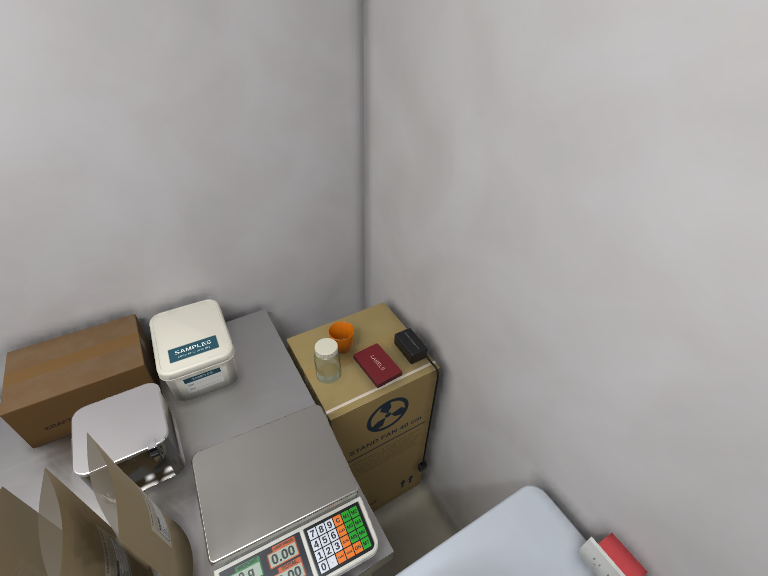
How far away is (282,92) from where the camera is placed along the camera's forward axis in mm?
1027

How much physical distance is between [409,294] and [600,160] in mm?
745

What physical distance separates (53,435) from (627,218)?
1.29 meters

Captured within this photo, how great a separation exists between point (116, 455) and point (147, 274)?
1.575 feet

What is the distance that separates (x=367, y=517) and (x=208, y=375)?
21.44 inches

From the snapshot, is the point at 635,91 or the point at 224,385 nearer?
the point at 635,91

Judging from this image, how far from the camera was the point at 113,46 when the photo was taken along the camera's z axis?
0.82 metres

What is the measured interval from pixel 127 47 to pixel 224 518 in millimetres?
944

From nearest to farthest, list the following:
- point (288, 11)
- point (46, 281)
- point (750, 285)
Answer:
1. point (750, 285)
2. point (288, 11)
3. point (46, 281)

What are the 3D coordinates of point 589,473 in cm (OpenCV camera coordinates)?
(41.4, 37.4, 83.4)

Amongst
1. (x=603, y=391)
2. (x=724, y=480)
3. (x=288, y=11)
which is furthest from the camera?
(x=288, y=11)

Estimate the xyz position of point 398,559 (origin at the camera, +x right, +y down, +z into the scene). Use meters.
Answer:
(0.052, 0.979, 1.493)

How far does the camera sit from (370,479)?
1.42 meters

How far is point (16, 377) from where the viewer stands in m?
0.97

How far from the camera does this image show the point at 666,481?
68.1 cm

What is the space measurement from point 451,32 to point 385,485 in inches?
55.84

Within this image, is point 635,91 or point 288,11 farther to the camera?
point 288,11

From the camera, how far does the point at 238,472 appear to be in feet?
2.80

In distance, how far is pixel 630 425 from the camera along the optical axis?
70.9cm

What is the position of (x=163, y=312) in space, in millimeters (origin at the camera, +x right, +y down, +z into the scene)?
(-623, 69, 1170)

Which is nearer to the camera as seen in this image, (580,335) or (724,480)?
(724,480)

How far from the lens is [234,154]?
105.4cm

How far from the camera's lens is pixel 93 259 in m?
1.03
